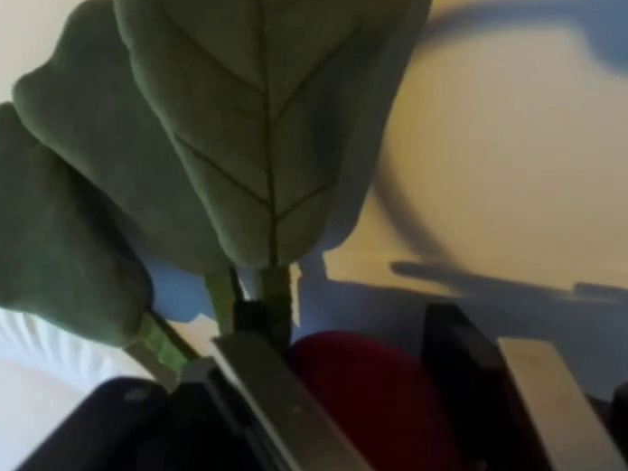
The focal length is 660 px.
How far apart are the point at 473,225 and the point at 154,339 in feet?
0.332

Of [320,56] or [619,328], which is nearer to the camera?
[320,56]

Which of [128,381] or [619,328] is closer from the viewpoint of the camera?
[128,381]

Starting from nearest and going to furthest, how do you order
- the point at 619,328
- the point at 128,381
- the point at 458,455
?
1. the point at 128,381
2. the point at 458,455
3. the point at 619,328

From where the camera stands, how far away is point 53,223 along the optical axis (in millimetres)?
176

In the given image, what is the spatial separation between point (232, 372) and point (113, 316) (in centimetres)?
7.9

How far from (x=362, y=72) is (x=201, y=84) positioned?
0.031m

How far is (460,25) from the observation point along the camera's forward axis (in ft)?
0.476

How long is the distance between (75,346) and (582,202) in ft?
0.543

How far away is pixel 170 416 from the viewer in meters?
0.111

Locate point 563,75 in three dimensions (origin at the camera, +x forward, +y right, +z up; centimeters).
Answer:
(14.3, 5.0, 3.2)

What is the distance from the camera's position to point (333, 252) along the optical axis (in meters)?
0.178

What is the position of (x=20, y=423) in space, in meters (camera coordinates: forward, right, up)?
(0.263, -0.123, -0.079)

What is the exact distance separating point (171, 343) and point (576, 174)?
4.76 inches

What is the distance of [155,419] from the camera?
4.19 inches

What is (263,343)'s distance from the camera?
13.0 cm

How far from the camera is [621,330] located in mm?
162

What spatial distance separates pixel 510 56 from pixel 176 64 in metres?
0.069

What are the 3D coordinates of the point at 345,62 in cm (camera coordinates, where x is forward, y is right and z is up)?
(12.9, 0.6, 3.3)

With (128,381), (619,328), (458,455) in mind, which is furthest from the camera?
(619,328)

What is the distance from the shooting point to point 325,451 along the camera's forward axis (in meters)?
0.094

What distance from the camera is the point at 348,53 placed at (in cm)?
12.9
